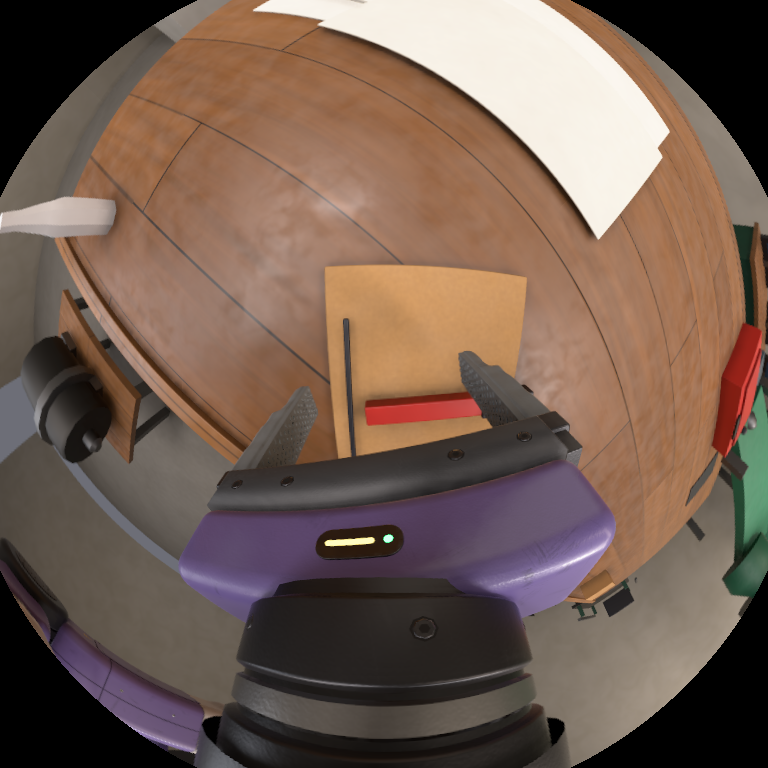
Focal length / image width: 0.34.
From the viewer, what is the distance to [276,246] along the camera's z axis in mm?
213

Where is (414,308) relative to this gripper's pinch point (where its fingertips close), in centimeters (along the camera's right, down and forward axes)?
(2.8, -7.0, 4.6)

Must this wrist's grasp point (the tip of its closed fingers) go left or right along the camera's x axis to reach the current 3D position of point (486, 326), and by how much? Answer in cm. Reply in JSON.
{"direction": "right", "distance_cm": 10.1}

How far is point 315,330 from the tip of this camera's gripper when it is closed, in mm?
107

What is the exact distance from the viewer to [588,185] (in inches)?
6.36

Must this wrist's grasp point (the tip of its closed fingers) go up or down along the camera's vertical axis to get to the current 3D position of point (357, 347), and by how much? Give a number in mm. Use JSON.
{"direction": "up", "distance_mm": 35}

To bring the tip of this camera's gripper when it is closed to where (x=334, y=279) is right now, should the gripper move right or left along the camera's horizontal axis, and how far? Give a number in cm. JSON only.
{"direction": "left", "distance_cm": 4.6}

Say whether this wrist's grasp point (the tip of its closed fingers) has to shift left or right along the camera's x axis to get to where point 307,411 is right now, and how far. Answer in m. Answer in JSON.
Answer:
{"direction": "left", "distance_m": 0.054}

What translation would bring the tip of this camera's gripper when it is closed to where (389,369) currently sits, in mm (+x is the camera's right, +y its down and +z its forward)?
(5, -14, 70)

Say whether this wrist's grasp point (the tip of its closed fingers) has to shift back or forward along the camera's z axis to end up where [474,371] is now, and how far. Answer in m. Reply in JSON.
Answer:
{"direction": "back", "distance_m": 0.043}

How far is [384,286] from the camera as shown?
22.4cm

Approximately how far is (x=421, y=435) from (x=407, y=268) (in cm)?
17.8

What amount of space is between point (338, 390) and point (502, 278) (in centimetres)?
20.1

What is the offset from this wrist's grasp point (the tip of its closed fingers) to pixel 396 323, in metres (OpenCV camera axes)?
(0.011, -0.057, 0.052)

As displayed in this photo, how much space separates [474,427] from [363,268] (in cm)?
20.9

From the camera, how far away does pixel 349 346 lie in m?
0.243

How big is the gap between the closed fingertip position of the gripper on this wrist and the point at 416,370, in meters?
0.078

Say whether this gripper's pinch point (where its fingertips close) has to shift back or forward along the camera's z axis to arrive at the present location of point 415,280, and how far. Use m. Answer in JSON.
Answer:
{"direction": "forward", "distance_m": 0.036}

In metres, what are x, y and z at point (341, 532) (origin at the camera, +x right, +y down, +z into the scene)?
(-0.009, 0.032, 0.049)

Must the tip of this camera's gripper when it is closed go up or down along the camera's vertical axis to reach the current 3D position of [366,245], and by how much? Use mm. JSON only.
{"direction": "up", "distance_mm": 129}
